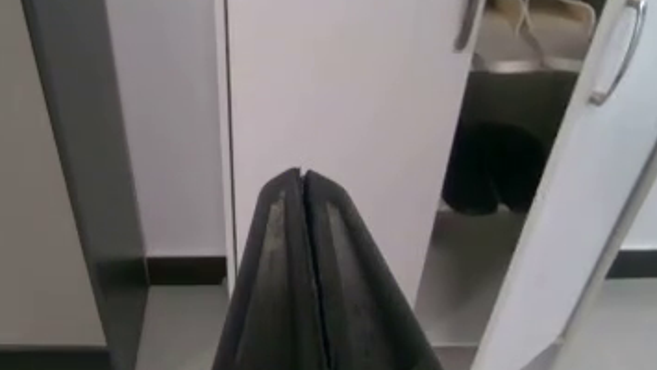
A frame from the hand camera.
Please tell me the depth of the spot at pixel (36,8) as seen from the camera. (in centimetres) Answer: 55.4
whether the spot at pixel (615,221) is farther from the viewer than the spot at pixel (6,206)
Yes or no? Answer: Yes.
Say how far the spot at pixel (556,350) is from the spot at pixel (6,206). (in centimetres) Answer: 79.5
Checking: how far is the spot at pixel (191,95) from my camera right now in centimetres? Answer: 91.8
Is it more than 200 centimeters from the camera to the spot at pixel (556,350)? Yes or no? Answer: No.
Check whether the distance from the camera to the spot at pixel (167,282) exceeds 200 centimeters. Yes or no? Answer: No.
